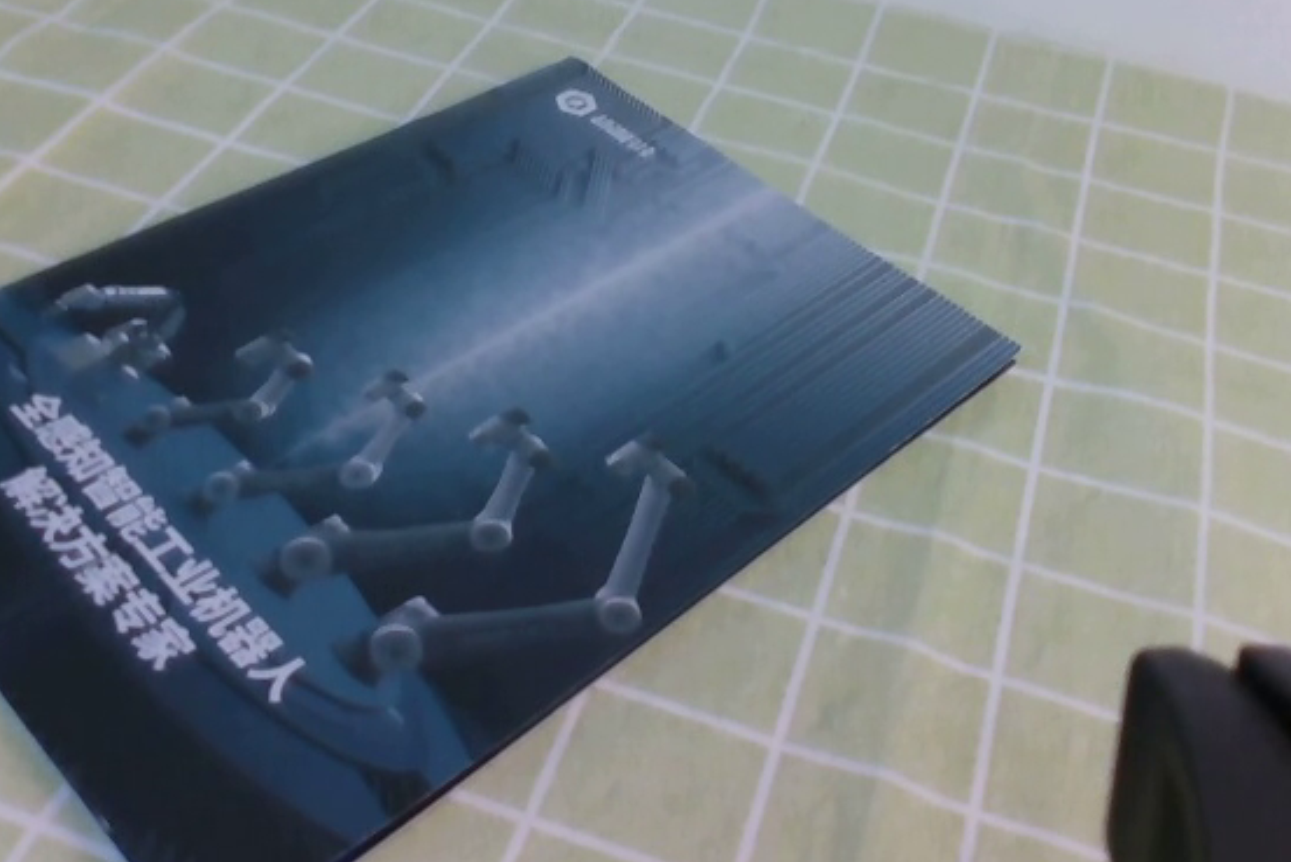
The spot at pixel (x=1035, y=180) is 0.0 centimetres above the table.
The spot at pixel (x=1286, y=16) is 3.5 centimetres above the table.
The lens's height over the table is 28.8 centimetres.
